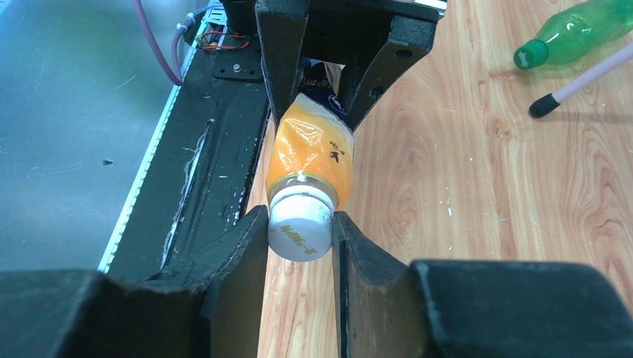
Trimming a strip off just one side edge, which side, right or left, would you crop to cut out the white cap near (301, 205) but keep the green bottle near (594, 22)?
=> left
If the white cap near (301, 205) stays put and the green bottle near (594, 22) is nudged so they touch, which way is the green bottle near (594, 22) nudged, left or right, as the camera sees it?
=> left
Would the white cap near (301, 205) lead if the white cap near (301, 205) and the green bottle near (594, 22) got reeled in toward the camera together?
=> yes
